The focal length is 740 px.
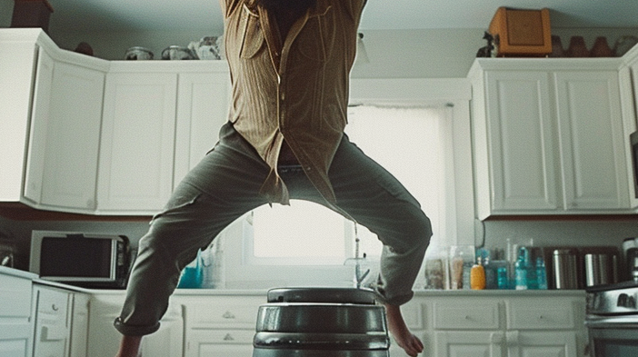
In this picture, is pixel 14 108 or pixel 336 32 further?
pixel 14 108

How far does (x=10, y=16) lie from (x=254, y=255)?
2.19 metres

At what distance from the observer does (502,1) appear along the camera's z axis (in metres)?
4.76

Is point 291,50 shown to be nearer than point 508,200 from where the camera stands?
Yes

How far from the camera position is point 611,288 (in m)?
3.76

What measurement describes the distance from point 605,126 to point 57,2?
3.55 meters

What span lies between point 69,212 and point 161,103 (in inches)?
34.1

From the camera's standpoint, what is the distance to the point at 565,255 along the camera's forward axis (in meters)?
4.53

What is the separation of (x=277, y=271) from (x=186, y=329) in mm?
903

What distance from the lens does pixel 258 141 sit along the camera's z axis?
180cm

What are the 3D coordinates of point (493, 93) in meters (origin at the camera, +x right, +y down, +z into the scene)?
(1.07, -0.53, 4.62)

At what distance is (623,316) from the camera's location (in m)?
3.62

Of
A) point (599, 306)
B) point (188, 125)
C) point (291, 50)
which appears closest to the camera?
point (291, 50)

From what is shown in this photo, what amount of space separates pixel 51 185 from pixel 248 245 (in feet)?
4.16

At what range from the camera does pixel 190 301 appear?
4.03m

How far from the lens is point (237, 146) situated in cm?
185

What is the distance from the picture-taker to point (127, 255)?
4457 millimetres

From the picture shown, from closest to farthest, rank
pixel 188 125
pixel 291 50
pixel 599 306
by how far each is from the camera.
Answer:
1. pixel 291 50
2. pixel 599 306
3. pixel 188 125

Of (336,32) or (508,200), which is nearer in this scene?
(336,32)

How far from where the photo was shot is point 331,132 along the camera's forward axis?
5.91ft

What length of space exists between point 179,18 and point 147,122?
0.83 meters

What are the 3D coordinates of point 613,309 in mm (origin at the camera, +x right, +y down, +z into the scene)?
(1439, 637, 3703)

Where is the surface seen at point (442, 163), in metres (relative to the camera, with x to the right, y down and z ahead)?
(0.81, -0.10, 4.91)
